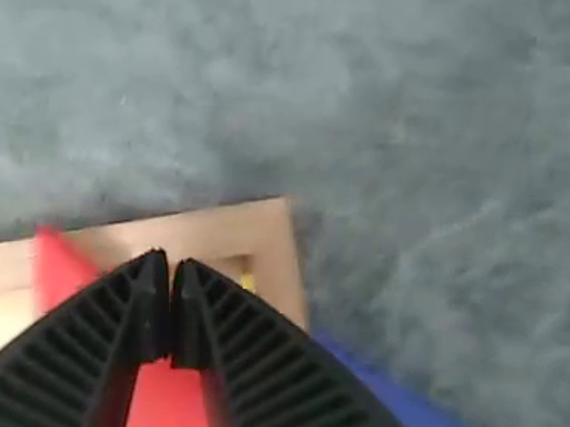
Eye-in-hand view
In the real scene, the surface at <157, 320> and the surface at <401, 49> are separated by 3.2 inches, point to point.
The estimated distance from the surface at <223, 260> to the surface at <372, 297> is 1.3 inches.
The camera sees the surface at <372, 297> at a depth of 6.1 inches.
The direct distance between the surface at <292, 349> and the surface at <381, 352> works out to 2.2 inches.
